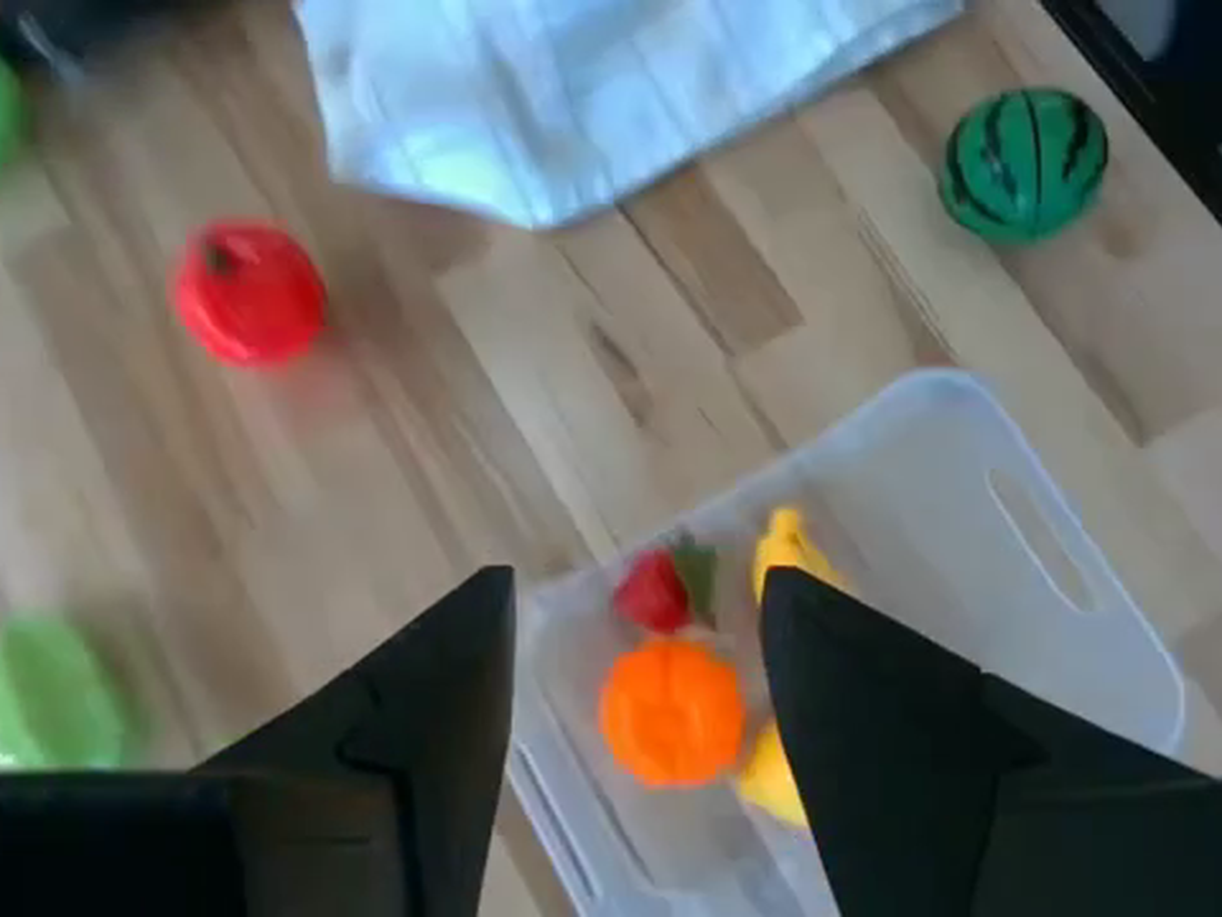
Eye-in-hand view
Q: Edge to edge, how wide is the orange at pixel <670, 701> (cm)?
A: 5.2
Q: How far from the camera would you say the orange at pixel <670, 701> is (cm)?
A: 29.6
